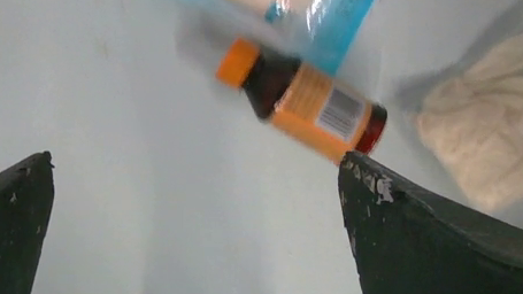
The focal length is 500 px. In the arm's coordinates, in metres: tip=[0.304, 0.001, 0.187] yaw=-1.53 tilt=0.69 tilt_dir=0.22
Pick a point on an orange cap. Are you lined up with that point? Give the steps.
Orange cap: at (237, 62)
Going straight down, the gripper lands at: (232, 86)
Gap right in the image ≈ 0.003 m
Gap up in the image ≈ 0.014 m
Image right, in the arm's axes = (cos(yaw), sin(yaw)) = (cos(-1.53), sin(-1.53)) = (0.041, -0.999)
Image up, in the arm's axes = (-sin(yaw), cos(yaw)) = (0.999, 0.041)
Move = gap right × image right + gap up × image up = 0.003 × (0.041, -0.999) + 0.014 × (0.999, 0.041) = (0.014, -0.002) m
New position = tip + move = (0.304, 0.001) + (0.014, -0.002) = (0.318, -0.001) m
Length of the move = √(0.014² + (-0.002)²) = 0.014 m
Lined up (within 0.02 m)? 0.014 < 0.02, so yes
